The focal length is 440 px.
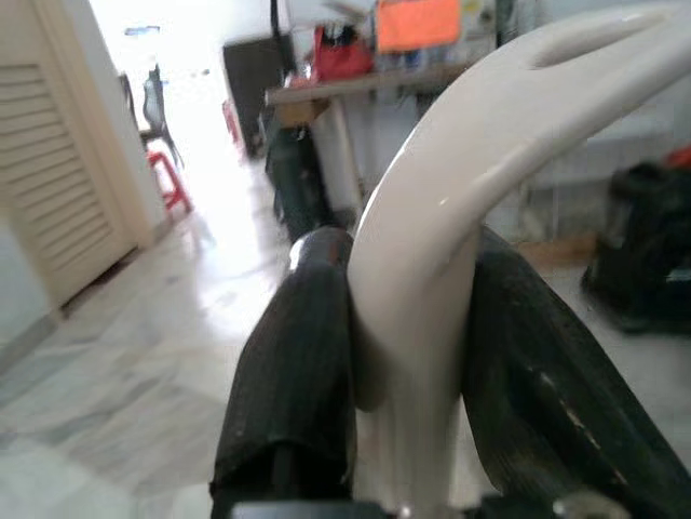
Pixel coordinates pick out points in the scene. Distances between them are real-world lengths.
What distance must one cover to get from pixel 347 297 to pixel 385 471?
0.04 m

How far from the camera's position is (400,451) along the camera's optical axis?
3.29 inches

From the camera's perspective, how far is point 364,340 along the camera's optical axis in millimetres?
71

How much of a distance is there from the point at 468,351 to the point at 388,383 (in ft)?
0.05

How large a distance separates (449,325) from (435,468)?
40 mm

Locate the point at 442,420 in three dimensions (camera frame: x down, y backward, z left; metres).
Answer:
(0.031, -0.081, -0.018)

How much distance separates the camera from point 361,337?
0.07 m

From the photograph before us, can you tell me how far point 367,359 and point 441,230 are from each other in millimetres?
27

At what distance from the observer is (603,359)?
64mm

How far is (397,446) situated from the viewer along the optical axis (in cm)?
8.3

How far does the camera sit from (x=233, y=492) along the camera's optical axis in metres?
0.08

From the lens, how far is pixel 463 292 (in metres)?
0.07

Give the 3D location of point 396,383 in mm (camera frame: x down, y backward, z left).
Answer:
(22, -73, -8)

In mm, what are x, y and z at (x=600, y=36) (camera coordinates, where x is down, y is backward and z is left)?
(-33, -66, -38)

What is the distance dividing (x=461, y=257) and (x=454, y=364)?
21mm

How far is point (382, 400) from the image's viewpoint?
0.251 ft

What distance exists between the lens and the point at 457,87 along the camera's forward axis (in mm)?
68
